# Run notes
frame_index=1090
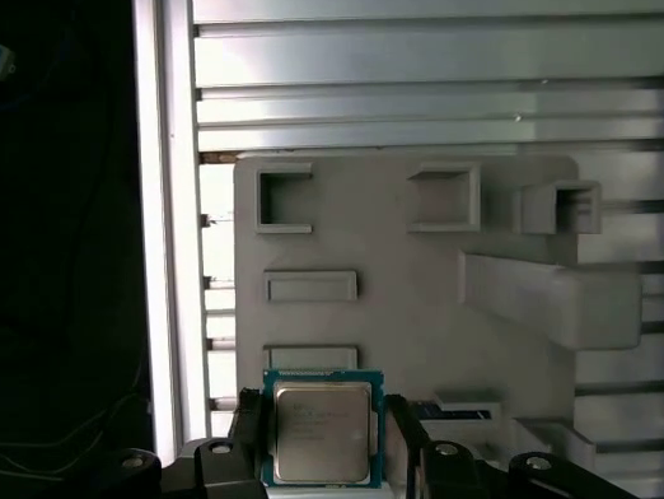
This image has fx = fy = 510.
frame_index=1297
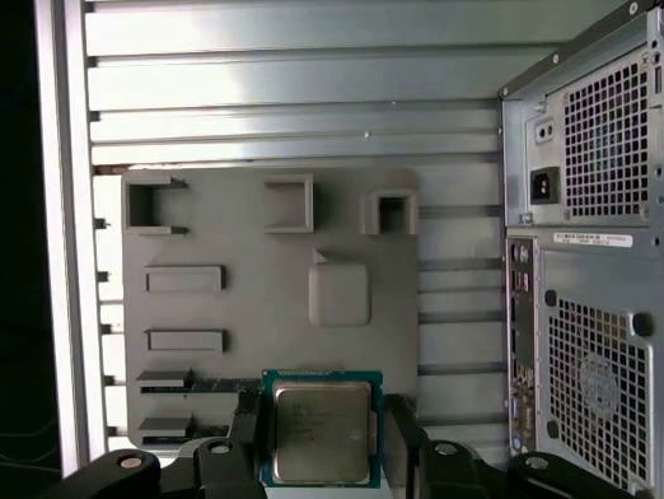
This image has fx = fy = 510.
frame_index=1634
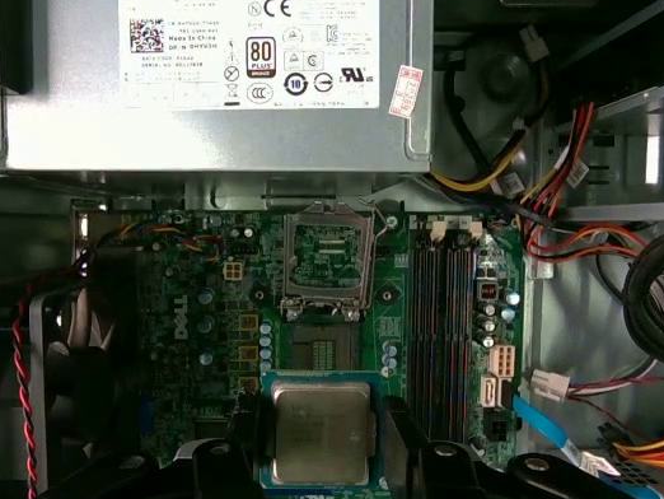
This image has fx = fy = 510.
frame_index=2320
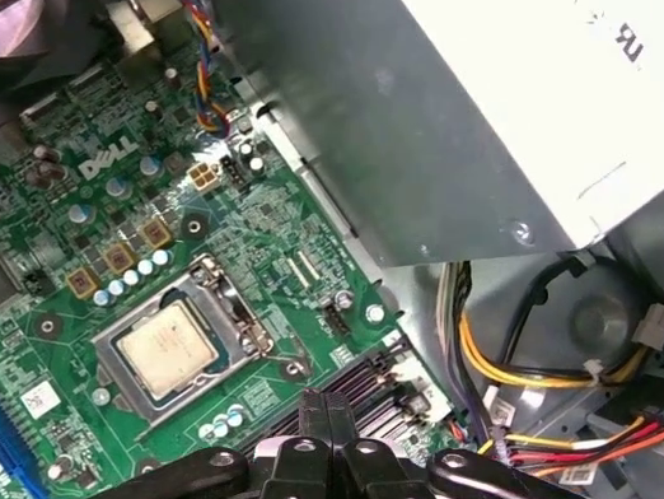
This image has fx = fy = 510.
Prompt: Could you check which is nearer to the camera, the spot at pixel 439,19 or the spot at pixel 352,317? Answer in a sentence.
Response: Measured from the camera, the closer of the spot at pixel 439,19 and the spot at pixel 352,317 is the spot at pixel 439,19.

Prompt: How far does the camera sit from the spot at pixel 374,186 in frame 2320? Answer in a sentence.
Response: The estimated depth of the spot at pixel 374,186 in frame 2320 from the camera is 16.6 centimetres.

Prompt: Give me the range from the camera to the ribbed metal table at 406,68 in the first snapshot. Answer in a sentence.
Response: The camera is separated from the ribbed metal table at 406,68 in the first snapshot by 32.3 centimetres.

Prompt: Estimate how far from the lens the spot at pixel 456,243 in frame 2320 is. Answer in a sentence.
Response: The camera depth at the spot at pixel 456,243 in frame 2320 is 13.4 centimetres.

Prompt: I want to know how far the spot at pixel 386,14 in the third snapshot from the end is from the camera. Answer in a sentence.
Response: In camera coordinates, the spot at pixel 386,14 in the third snapshot from the end has a depth of 37.2 centimetres.

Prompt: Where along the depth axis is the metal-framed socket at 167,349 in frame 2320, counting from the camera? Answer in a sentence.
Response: The range from the camera to the metal-framed socket at 167,349 in frame 2320 is 20.8 centimetres.

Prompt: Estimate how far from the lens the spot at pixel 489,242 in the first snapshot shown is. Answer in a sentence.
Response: The photo places the spot at pixel 489,242 in the first snapshot shown at a depth of 32.4 centimetres.

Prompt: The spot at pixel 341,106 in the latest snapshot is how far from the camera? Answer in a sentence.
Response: The spot at pixel 341,106 in the latest snapshot lies at roughly 14.5 centimetres from the camera.

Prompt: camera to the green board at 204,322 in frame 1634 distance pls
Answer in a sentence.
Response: The camera sees the green board at 204,322 in frame 1634 at a depth of 28.7 centimetres.

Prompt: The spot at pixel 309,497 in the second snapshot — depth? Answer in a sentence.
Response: Relative to the camera, the spot at pixel 309,497 in the second snapshot sits at a depth of 38.3 centimetres.

